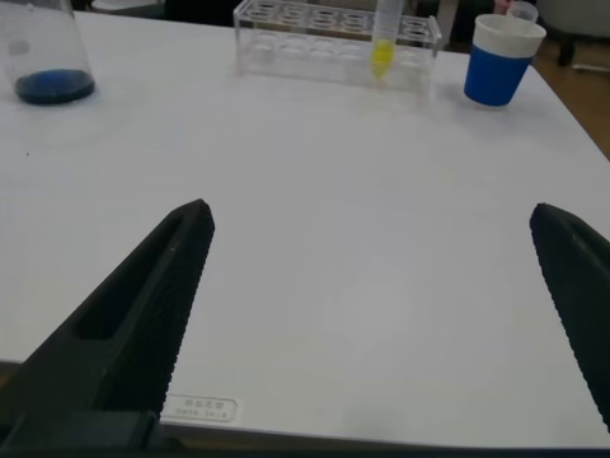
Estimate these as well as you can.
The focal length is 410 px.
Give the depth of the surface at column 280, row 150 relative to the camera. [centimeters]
Approximately 40.1 cm.
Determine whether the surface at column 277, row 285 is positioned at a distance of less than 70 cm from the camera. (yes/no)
Yes.
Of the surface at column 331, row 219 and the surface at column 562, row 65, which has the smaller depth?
The surface at column 331, row 219.
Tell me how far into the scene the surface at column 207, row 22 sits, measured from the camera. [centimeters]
Approximately 90.3 cm.
